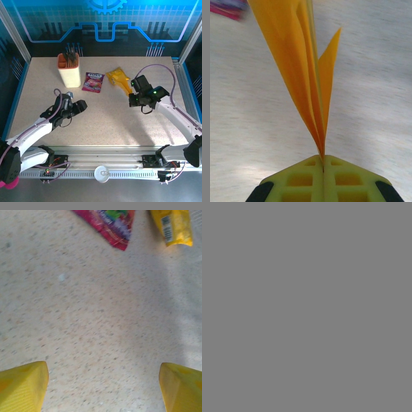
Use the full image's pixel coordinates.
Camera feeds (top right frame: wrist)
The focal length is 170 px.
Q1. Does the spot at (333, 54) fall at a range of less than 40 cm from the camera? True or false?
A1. true

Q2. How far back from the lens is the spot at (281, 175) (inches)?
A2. roughly 2.7 in

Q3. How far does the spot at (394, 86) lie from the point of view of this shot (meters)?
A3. roughly 0.251 m

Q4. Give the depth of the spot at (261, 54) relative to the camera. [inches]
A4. roughly 11.4 in

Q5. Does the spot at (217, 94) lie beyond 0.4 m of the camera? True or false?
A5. false

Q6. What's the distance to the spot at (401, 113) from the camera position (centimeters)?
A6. roughly 24.6 cm

